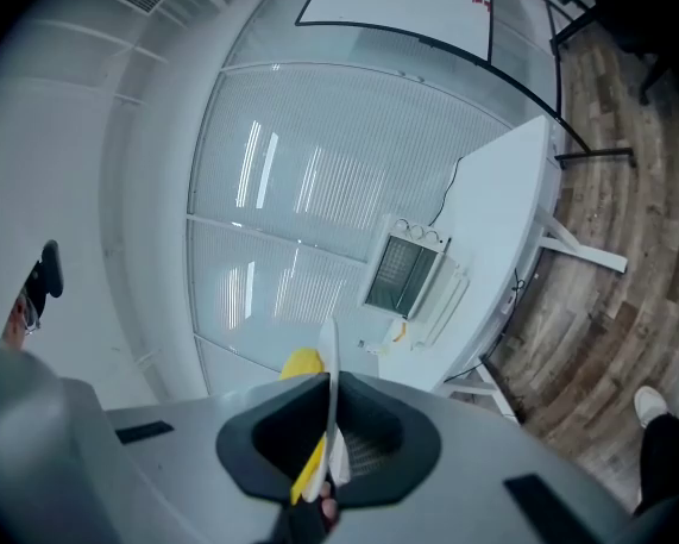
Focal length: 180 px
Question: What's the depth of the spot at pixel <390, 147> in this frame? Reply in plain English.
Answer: Estimated at 80.3 centimetres.

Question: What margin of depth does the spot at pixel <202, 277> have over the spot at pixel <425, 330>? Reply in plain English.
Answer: Just about 60.5 centimetres.

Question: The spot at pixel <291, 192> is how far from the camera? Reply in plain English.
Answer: 92.7 centimetres.

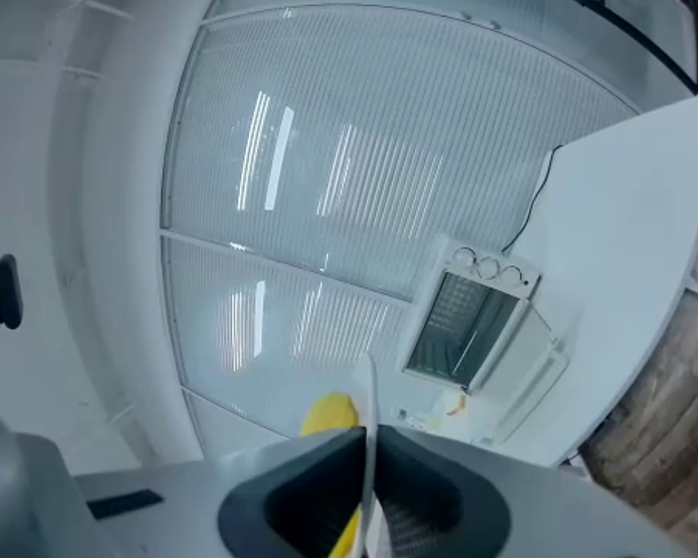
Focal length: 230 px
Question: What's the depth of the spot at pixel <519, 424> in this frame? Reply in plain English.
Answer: Estimated at 34.5 centimetres.

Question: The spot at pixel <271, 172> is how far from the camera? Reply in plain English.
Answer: 85.9 centimetres.

